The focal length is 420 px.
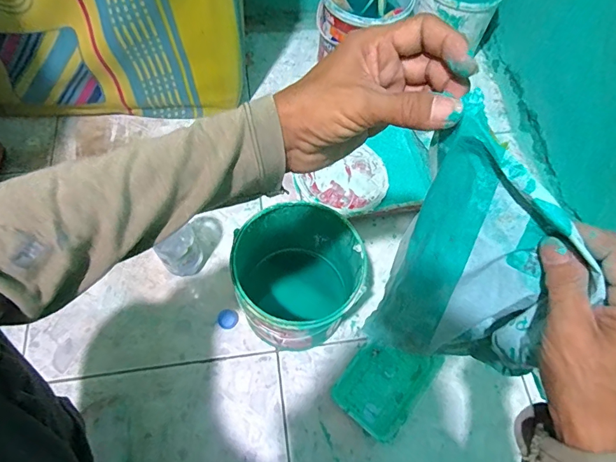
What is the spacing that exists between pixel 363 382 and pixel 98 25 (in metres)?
0.736

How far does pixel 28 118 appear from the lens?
842 mm

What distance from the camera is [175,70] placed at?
0.784 m

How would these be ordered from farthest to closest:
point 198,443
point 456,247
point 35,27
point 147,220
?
point 35,27
point 198,443
point 456,247
point 147,220

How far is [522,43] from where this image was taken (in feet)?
3.036

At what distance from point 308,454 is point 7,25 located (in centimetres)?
85.5

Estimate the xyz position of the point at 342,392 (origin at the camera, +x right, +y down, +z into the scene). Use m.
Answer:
(0.055, 0.256, 0.659)

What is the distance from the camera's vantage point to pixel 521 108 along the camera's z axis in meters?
0.938

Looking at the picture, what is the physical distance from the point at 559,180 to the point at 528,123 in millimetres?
149

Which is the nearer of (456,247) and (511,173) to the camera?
(511,173)

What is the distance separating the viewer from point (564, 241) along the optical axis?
0.855 feet

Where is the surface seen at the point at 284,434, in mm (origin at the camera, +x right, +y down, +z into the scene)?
(-37, 312, 640)

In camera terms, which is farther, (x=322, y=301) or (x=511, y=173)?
(x=322, y=301)

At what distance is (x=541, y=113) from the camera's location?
2.900ft

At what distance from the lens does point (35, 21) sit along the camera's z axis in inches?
27.28

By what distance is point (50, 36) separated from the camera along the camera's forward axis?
72.0 centimetres

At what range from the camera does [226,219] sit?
790 mm

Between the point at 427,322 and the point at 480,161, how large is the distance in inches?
6.96

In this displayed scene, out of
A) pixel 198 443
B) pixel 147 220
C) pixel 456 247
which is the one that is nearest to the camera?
pixel 147 220

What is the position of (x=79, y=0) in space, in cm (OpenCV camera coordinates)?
(-36.9, -37.1, 67.2)

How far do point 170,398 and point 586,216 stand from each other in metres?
0.808

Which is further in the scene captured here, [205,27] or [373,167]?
[373,167]

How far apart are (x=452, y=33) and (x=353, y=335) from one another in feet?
1.787
